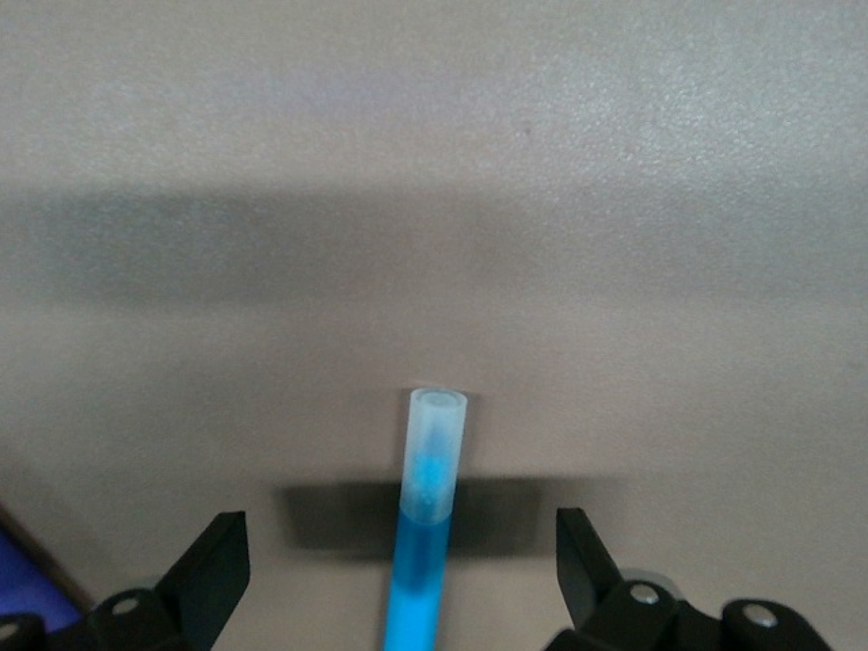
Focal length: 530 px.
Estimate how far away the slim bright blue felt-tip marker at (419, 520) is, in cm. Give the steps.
Physical size ≈ 1.4 cm
Opposite edges: (398, 518), (450, 523)
Size in pixels = √((450 - 398)² + (523 - 518)²) = 52 px
Distance from the camera = focal length × physical size / size in pixels = 530 × 1.4 / 52 = 14.3 cm
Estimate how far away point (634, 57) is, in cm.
12.4
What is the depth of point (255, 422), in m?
0.152
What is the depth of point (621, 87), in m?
0.126
